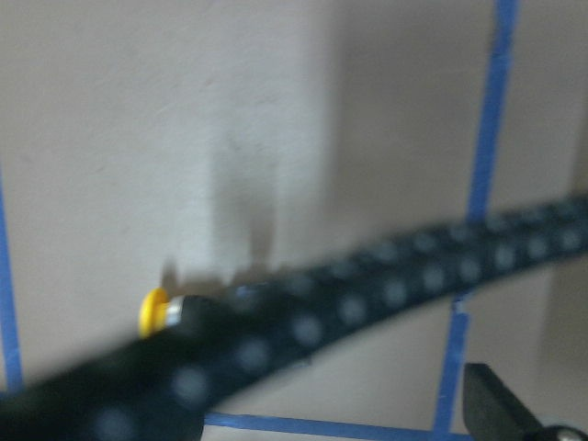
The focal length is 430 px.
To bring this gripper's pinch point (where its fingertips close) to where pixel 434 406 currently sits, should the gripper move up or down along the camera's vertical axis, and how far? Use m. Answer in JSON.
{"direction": "down", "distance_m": 0.046}

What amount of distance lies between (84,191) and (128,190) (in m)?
0.02

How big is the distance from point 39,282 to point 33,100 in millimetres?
94

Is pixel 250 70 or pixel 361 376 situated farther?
pixel 361 376

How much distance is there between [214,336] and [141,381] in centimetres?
2.7

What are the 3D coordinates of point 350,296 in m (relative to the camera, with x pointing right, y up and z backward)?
(0.022, -0.030, -0.171)

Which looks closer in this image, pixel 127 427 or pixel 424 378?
pixel 127 427

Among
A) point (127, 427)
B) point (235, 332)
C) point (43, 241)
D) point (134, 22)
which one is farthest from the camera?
point (43, 241)

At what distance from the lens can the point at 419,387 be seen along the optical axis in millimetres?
235

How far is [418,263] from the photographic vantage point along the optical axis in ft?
0.62

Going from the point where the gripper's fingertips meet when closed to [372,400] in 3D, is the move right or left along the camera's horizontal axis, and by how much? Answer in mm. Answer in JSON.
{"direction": "right", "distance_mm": 30}

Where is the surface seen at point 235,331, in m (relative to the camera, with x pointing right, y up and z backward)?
(-0.021, -0.038, -0.149)

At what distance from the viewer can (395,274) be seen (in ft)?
0.60

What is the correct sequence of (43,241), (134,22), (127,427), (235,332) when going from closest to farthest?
(127,427) → (235,332) → (134,22) → (43,241)

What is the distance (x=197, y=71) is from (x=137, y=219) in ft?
0.26

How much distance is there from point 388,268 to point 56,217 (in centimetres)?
16.8

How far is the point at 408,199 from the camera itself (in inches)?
8.30

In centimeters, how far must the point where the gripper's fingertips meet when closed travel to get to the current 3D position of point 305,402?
9.2

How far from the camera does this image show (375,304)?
0.17 metres

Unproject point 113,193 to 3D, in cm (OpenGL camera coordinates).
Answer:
(-9.2, 1.5, -21.5)

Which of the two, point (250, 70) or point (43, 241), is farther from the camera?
point (43, 241)

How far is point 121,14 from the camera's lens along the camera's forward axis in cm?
19.5

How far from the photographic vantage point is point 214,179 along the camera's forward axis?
8.33 inches

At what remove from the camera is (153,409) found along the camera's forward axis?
120 millimetres

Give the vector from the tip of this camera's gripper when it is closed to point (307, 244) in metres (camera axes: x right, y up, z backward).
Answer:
(-0.007, 0.046, -0.058)

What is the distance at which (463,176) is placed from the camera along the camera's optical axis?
207 mm

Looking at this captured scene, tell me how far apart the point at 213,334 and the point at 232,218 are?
8.0 centimetres
